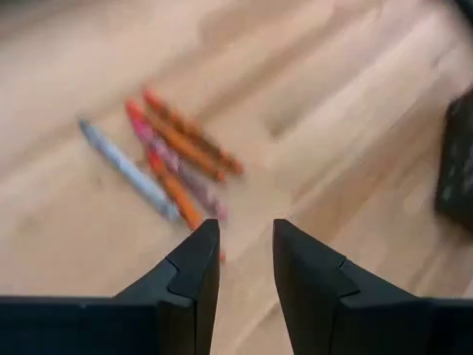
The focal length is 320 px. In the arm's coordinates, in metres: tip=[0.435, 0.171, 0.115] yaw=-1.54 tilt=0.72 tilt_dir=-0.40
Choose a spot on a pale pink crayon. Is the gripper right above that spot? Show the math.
Pale pink crayon: at (149, 137)
Where the gripper would land: (175, 255)
Offset right in the picture ≈ -0.024 m
Offset up in the picture ≈ 0.080 m
Picture right, in the arm's axes = (cos(yaw), sin(yaw)) = (cos(-1.54), sin(-1.54)) = (0.031, -1.000)
Picture up, in the arm's axes = (-sin(yaw), cos(yaw)) = (1.000, 0.031)
Move = offset right * picture right + offset up * picture up = -0.024 * (0.031, -1.000) + 0.080 * (1.000, 0.031) = (0.079, 0.026) m
Target = tip + move = (0.435, 0.171) + (0.079, 0.026) = (0.514, 0.197) m
Length of the move = sqrt(0.079^2 + 0.026^2) = 0.083 m
Lined up (within 0.02 m)? 0.083 >= 0.02, so no
